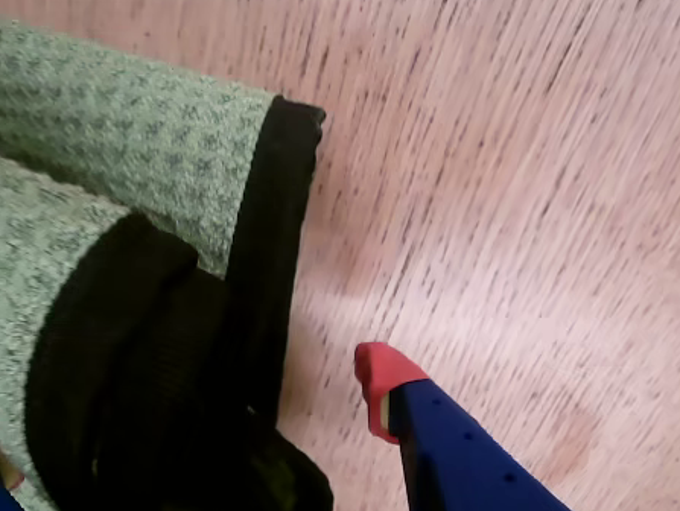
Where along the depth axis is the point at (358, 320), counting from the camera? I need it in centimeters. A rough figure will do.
The point at (358, 320) appears at a camera distance of 22 cm.

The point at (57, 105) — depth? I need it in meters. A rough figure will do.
The point at (57, 105) lies at roughly 0.16 m from the camera.

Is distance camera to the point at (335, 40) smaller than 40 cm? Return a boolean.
True

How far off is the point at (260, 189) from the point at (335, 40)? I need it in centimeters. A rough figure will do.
A string stretched from the point at (335, 40) to the point at (260, 189) would measure 5 cm.

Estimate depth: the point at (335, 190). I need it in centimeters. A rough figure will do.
From the viewpoint of this photo, the point at (335, 190) is 21 cm away.

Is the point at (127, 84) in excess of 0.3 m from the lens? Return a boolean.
False

